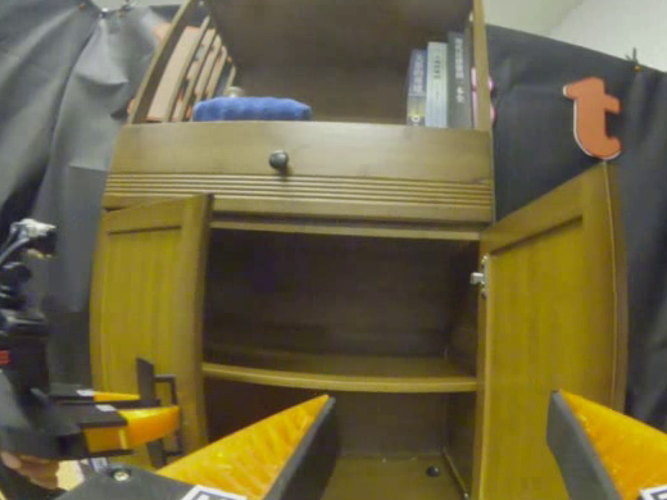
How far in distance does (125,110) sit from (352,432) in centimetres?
104.7

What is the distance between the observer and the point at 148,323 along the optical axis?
373mm

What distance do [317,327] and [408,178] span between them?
494 millimetres

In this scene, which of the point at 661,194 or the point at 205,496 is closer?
the point at 205,496

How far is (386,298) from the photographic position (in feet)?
2.889

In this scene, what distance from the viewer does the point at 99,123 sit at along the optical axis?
89.9 centimetres

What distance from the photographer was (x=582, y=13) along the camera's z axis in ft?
5.812

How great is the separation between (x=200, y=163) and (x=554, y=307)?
0.470 m

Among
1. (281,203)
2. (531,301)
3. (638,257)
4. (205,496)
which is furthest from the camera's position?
(638,257)

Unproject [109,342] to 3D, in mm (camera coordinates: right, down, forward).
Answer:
(-263, 119, 411)

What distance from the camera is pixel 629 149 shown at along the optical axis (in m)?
0.910

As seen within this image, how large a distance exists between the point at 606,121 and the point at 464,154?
2.541 feet

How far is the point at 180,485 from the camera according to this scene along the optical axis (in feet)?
0.283

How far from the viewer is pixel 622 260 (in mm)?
202

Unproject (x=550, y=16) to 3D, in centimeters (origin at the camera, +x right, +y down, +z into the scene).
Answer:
(134.3, -179.7, 204.1)

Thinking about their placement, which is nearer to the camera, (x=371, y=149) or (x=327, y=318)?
(x=371, y=149)

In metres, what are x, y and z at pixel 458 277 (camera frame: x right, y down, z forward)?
(0.234, 0.061, 0.749)

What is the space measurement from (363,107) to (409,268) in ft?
1.490

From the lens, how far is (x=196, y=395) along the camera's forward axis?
32.2 cm

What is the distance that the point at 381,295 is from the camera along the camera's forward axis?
2.893ft

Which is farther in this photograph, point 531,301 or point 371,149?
point 371,149

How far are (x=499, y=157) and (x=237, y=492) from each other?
1004mm

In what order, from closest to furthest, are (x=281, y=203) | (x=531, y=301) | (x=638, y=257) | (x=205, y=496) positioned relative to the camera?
(x=205, y=496), (x=531, y=301), (x=281, y=203), (x=638, y=257)
